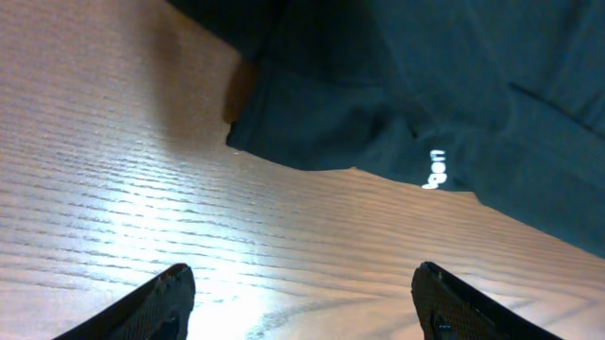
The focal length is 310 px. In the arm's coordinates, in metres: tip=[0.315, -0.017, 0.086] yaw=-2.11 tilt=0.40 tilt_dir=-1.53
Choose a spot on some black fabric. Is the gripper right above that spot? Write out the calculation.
Black fabric: at (429, 93)
Where the gripper would land: (248, 188)
Error right in the picture ≈ 0.124 m
Error up in the picture ≈ 0.058 m
Picture right, in the arm's axes = (cos(yaw), sin(yaw)) = (cos(-2.11), sin(-2.11)) = (-0.513, -0.858)
Picture up, in the arm's axes = (-sin(yaw), cos(yaw)) = (0.858, -0.513)
Move = error right × picture right + error up × picture up = 0.124 × (-0.513, -0.858) + 0.058 × (0.858, -0.513) = (-0.014, -0.136) m
New position = tip + move = (0.315, -0.017) + (-0.014, -0.136) = (0.301, -0.153) m
Distance to move = √((-0.014)² + (-0.136)²) = 0.137 m
Lined up (within 0.02 m)? 0.137 ≥ 0.02, so no
